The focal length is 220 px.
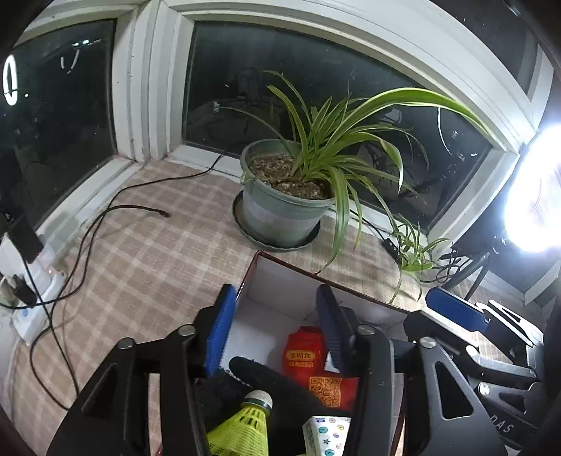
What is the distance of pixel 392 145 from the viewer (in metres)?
0.131

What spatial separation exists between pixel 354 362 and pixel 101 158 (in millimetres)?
497

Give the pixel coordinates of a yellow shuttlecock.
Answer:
(245, 424)

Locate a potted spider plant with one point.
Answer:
[291,196]

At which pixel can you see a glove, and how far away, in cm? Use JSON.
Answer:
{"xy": [280, 385], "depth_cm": 15.5}

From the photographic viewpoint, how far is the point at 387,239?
1.318 feet

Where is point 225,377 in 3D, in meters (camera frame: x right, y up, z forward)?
(-0.044, -0.125, 0.151)

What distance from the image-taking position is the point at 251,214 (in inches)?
11.86

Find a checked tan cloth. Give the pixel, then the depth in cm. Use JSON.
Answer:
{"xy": [147, 253], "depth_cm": 26.6}

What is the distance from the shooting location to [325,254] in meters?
0.352

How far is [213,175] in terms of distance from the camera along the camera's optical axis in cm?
41.1

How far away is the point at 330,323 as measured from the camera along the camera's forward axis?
0.089 meters

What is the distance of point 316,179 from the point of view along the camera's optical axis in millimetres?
293

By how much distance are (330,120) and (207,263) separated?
24.8 centimetres

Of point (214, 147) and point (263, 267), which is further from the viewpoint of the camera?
point (214, 147)

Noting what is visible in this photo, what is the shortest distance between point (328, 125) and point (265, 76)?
0.172m

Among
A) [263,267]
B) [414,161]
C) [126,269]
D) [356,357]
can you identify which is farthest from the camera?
[414,161]

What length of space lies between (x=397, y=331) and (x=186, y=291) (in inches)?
10.28

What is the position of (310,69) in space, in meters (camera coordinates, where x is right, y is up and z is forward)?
(0.056, 0.268, 0.272)

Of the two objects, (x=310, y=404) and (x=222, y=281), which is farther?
(x=222, y=281)

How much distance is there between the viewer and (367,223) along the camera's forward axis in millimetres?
427
